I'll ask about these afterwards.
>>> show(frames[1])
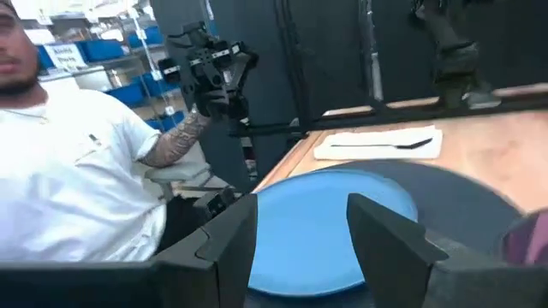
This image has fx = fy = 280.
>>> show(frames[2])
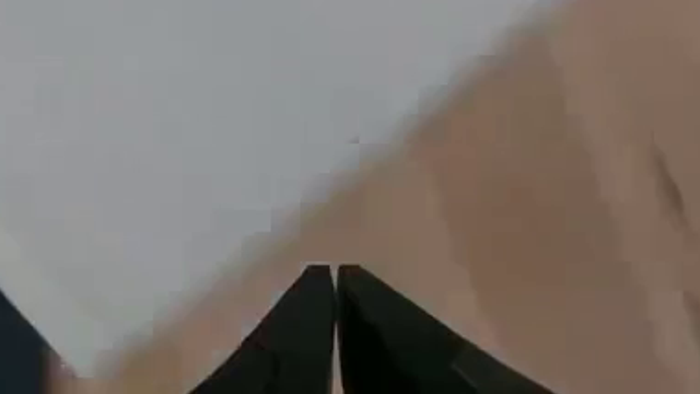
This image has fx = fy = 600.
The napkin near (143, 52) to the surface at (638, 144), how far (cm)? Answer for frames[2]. around 13.7 centimetres
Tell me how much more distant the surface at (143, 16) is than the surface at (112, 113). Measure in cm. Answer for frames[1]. around 214.0 centimetres
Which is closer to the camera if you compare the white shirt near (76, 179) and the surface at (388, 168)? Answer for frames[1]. the surface at (388, 168)
